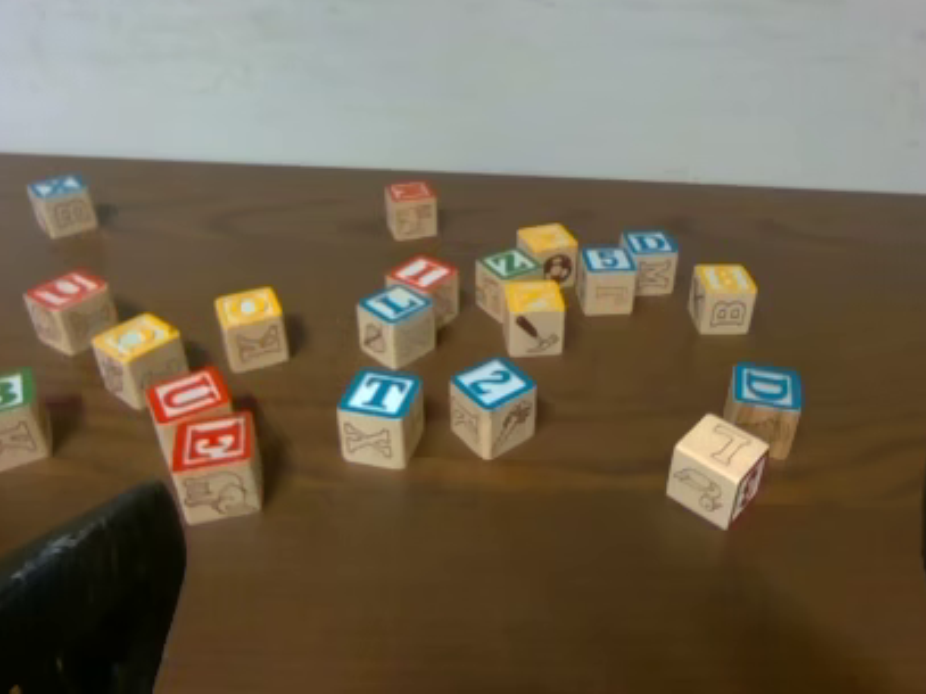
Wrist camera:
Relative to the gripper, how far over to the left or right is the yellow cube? Roughly 7.6 inches to the left for the yellow cube.
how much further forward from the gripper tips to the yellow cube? The yellow cube is 8.8 inches ahead.
